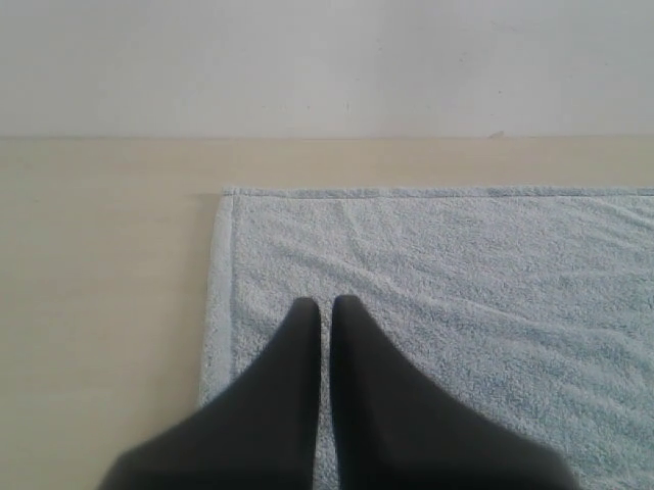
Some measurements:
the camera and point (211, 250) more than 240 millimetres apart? yep
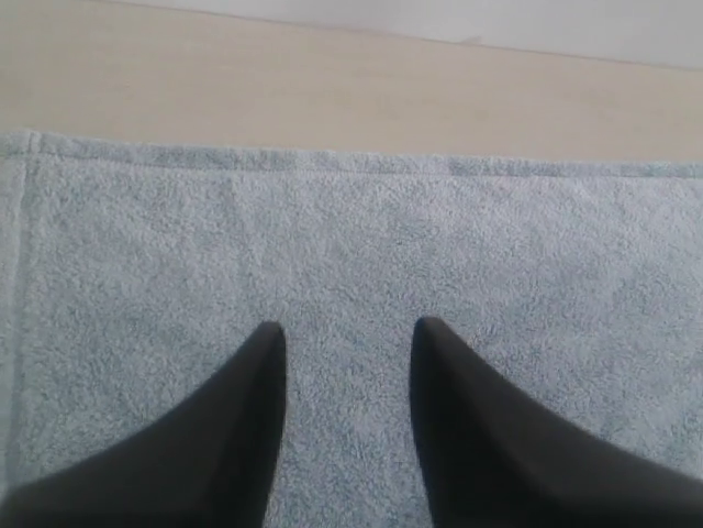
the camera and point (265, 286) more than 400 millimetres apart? nope
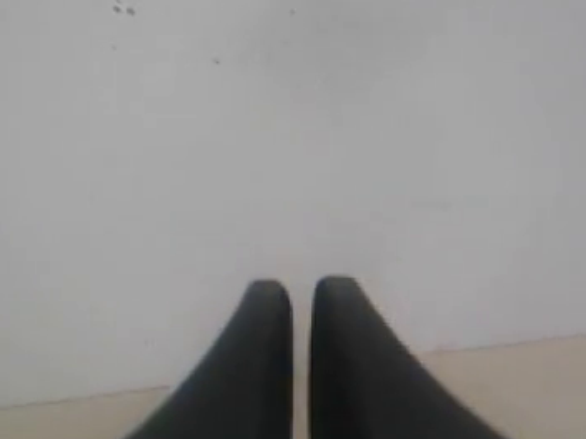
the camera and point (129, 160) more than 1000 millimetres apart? nope
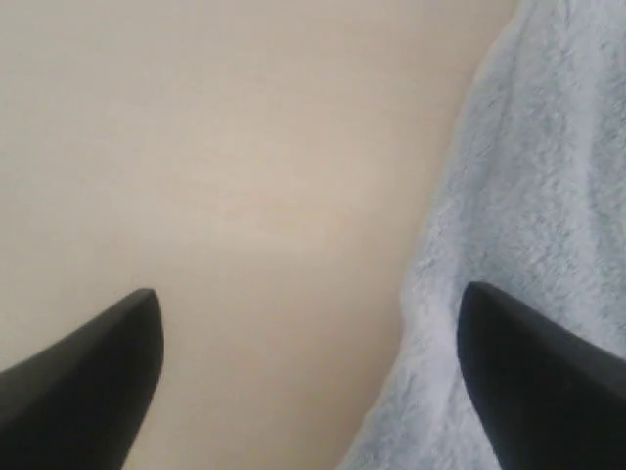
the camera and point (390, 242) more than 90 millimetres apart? yep
